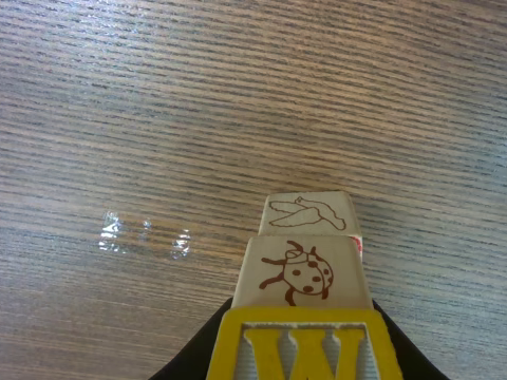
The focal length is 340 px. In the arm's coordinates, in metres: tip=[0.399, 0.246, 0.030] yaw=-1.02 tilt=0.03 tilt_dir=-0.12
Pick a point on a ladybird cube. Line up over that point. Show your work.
Ladybird cube: at (304, 280)
Spot straight below the gripper: (300, 239)
Gap right in the image ≈ 0.001 m
Gap up in the image ≈ 0.022 m (as if seen from straight overhead; perspective puts the point's pixel below the landing spot)
Image right, in the arm's axes = (cos(yaw), sin(yaw)) = (cos(-1.02), sin(-1.02)) = (0.523, -0.852)
Image up, in the arm's axes = (-sin(yaw), cos(yaw)) = (0.852, 0.523)
Move = gap right × image right + gap up × image up = 0.001 × (0.523, -0.852) + 0.022 × (0.852, 0.523) = (0.019, 0.011) m
Goal = tip + move = (0.399, 0.246) + (0.019, 0.011) = (0.418, 0.257) m
Length of the move = √(0.019² + 0.011²) = 0.022 m
Lined up already (within 0.02 m)? 0.022 ≥ 0.02, so no
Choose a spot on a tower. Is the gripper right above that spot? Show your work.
Tower: at (305, 253)
Spot straight below the gripper: (300, 239)
Gap right in the image ≈ 0.001 m
Gap up in the image ≈ 0.023 m (as if seen from straight overhead; perspective puts the point's pixel below the landing spot)
Image right, in the arm's axes = (cos(yaw), sin(yaw)) = (cos(-1.02), sin(-1.02)) = (0.523, -0.852)
Image up, in the arm's axes = (-sin(yaw), cos(yaw)) = (0.852, 0.523)
Move = gap right × image right + gap up × image up = 0.001 × (0.523, -0.852) + 0.023 × (0.852, 0.523) = (0.020, 0.011) m
Goal = tip + move = (0.399, 0.246) + (0.020, 0.011) = (0.419, 0.257) m
Length of the move = √(0.020² + 0.011²) = 0.023 m
Lined up (within 0.02 m)? 0.023 ≥ 0.02, so no
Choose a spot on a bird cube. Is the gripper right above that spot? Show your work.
Bird cube: at (307, 212)
Spot straight below the gripper: (300, 239)
Gap right in the image ≈ 0.002 m
Gap up in the image ≈ 0.021 m
Image right, in the arm's axes = (cos(yaw), sin(yaw)) = (cos(-1.02), sin(-1.02)) = (0.523, -0.852)
Image up, in the arm's axes = (-sin(yaw), cos(yaw)) = (0.852, 0.523)
Move = gap right × image right + gap up × image up = 0.002 × (0.523, -0.852) + 0.021 × (0.852, 0.523) = (0.019, 0.009) m
Goal = tip + move = (0.399, 0.246) + (0.019, 0.009) = (0.418, 0.255) m
Length of the move = √(0.019² + 0.009²) = 0.021 m
Lined up (within 0.02 m)? 0.021 ≥ 0.02, so no
